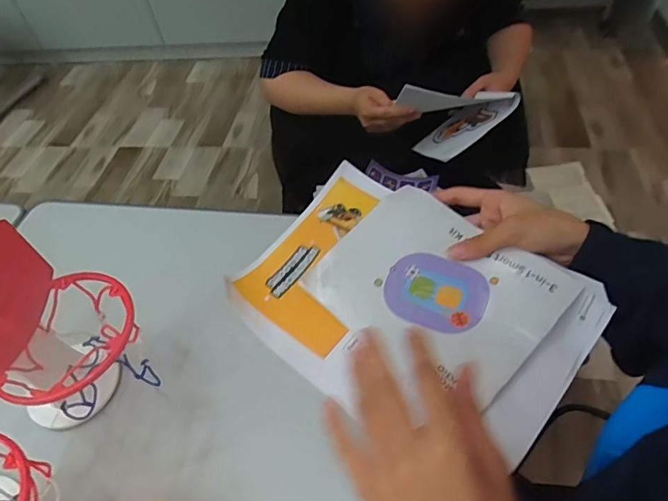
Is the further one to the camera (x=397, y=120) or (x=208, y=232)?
(x=397, y=120)

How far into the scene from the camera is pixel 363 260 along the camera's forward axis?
1.535ft

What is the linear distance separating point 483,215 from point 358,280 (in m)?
0.139

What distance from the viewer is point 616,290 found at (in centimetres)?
40.0

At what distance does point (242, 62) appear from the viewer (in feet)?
6.652

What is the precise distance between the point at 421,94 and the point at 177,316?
0.576 meters

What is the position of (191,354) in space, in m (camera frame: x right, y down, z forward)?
(-0.129, 0.093, 0.434)

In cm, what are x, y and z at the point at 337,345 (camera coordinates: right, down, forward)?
(0.3, 8.3, 42.3)

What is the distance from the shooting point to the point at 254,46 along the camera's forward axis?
2036 mm

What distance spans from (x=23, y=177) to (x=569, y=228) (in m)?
1.835

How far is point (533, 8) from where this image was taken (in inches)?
66.50

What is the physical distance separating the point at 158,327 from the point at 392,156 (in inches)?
33.03

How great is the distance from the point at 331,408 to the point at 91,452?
220mm

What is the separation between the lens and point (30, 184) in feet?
5.486

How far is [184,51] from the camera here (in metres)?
2.063

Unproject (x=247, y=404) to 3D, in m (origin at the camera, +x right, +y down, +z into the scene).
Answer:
(-0.072, 0.129, 0.402)

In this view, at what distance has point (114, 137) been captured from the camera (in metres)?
1.714

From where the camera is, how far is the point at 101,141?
1680 millimetres

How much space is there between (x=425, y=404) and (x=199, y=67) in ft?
6.555

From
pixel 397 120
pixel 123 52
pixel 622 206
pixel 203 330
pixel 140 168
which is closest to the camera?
pixel 203 330

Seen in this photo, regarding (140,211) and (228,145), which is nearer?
(140,211)

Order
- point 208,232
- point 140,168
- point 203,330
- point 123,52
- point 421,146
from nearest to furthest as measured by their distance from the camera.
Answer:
point 203,330, point 208,232, point 421,146, point 140,168, point 123,52
